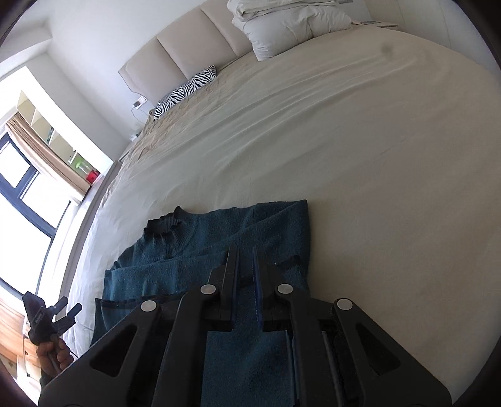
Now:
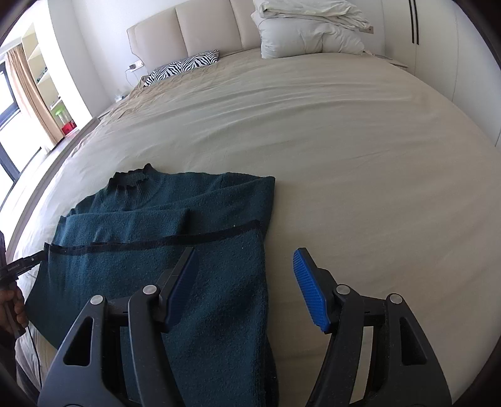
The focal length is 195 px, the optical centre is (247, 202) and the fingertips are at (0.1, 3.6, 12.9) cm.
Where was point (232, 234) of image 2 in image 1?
[274, 272]
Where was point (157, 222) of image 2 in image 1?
[199, 269]
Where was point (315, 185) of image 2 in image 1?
[349, 198]
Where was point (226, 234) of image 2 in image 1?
[268, 273]
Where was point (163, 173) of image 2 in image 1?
[194, 214]
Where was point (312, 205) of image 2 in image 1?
[351, 222]
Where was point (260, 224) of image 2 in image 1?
[300, 259]
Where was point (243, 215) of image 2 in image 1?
[282, 249]
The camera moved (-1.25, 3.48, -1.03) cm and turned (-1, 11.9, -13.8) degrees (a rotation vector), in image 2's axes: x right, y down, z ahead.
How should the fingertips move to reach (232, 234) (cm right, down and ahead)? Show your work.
In image 1: (274, 272)
Lens distortion: too large to triangulate
Depth ≈ 20.1 cm
Right of the camera = (x - centre x) · depth / focal length = (232 - 247) · 20.1 / 195 = -1.5 cm
Down from the camera = (y - centre y) · depth / focal length = (234 - 202) · 20.1 / 195 = 3.3 cm
Offset = (right, down, depth) - fingertips = (-1.5, 3.3, 20.1) - (0.1, 3.6, 12.9) = (-1.6, -0.3, 7.2) cm
Would closing now pinch that exact spot? no
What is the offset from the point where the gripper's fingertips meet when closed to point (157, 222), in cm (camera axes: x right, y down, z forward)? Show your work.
In image 1: (199, 269)
Lens distortion: too large to triangulate
Depth ≈ 22.9 cm
Right of the camera ≈ -11.4 cm
Down from the camera ≈ 2.5 cm
Offset = (right, down, depth) - fingertips = (-11.4, 2.5, 22.9) - (0.1, 3.6, 12.9) = (-11.5, -1.1, 10.0) cm
Would closing now pinch that exact spot? no
